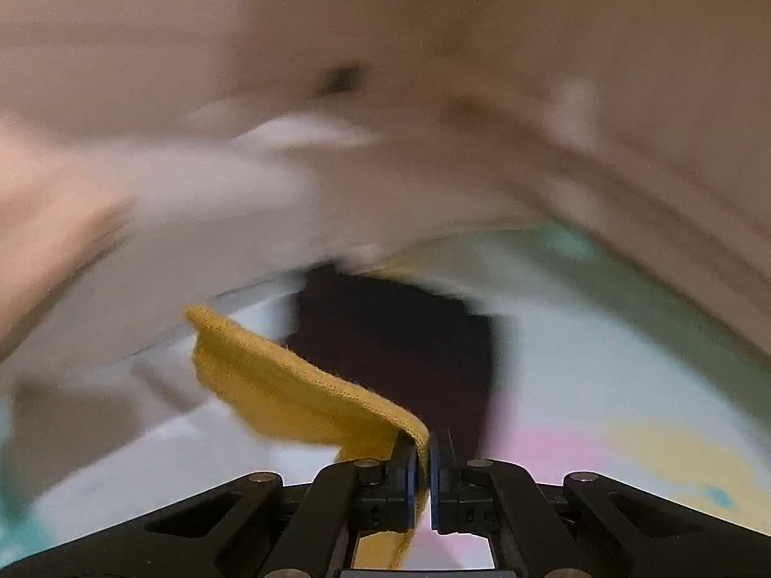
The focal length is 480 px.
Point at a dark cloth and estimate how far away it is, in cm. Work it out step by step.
Position in the image: (415, 347)
Edge pixels: (306, 280), (490, 398)
Size in the image = √((490 - 306)² + (398 - 280)²) = 219 px
True size ≈ 20.2 cm
Depth = focal length × true size / size in the image = 480 × 20.2 / 219 = 44.3 cm
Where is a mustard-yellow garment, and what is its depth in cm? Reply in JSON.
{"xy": [280, 393], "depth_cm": 15.8}
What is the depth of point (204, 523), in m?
0.08
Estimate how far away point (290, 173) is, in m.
0.43
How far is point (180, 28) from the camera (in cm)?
44.5
